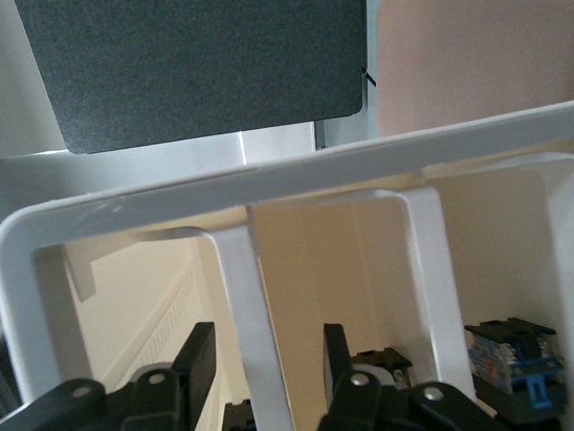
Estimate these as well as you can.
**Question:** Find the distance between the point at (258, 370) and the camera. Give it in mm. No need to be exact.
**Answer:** Approximately 134 millimeters

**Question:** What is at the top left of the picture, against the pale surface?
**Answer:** It is a dark grey, fabric-textured panel with rounded corners.

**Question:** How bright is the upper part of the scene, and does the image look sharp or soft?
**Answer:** Moderately lit and slightly soft.

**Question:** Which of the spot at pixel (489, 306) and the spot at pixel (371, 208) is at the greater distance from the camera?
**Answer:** The spot at pixel (489, 306)

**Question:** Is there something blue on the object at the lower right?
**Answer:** Yes, the object at the lower right has blue parts.

